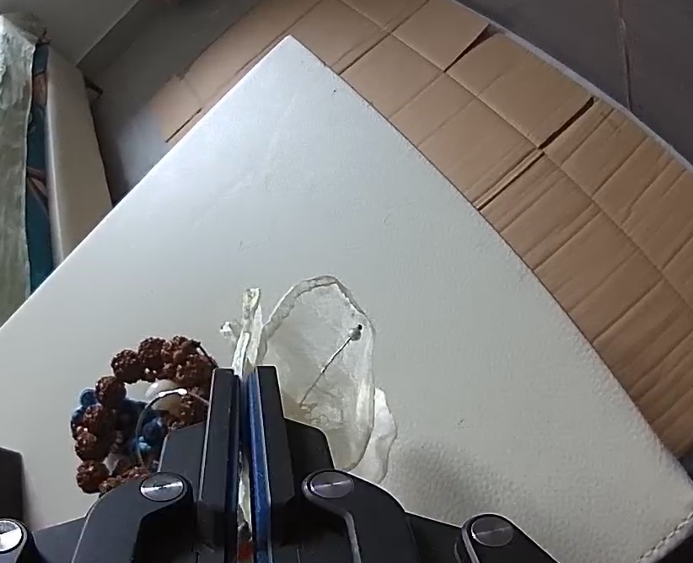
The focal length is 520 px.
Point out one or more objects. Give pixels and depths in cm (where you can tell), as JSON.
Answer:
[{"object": "crinkled clear plastic bag", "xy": [335, 347]}, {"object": "floor", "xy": [609, 179], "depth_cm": 64.5}]

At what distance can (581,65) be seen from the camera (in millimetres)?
696

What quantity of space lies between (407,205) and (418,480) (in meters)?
0.122

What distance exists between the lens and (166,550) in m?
0.069

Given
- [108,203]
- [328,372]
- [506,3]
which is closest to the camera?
[328,372]

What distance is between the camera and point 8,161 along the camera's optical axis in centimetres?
76.4

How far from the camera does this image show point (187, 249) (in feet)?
1.019

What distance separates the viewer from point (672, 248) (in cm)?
57.0

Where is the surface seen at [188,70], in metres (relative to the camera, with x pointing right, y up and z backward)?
(-0.422, 0.588, -1.309)

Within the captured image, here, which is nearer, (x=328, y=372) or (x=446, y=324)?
(x=328, y=372)

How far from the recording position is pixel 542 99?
2.428ft

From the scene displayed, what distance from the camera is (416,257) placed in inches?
8.96

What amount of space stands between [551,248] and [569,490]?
0.547 m

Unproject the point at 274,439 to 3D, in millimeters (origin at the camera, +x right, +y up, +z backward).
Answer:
(-13, -30, -94)

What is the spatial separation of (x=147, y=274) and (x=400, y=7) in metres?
0.909

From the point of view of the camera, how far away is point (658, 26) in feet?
1.511

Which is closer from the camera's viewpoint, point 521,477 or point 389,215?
point 521,477

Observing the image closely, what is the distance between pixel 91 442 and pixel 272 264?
140 mm
